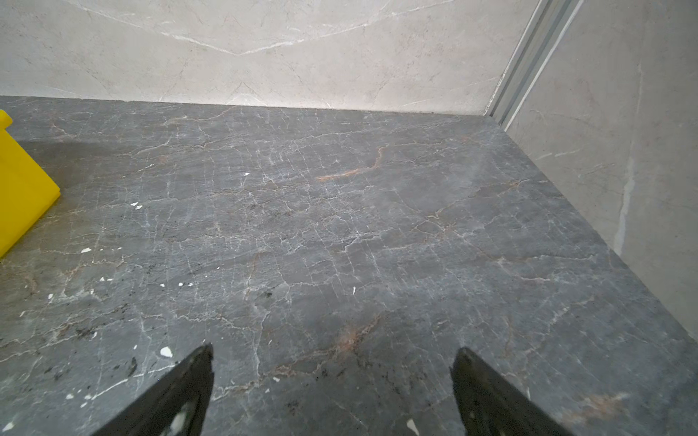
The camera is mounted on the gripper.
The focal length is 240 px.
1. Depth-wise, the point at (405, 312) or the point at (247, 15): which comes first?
The point at (405, 312).
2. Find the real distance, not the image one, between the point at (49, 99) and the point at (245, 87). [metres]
0.280 metres.
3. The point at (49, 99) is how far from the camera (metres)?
0.360 metres.
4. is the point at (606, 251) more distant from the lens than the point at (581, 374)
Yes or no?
Yes.
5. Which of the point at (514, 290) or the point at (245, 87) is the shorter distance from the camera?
The point at (514, 290).
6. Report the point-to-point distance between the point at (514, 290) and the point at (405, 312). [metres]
0.097 metres.
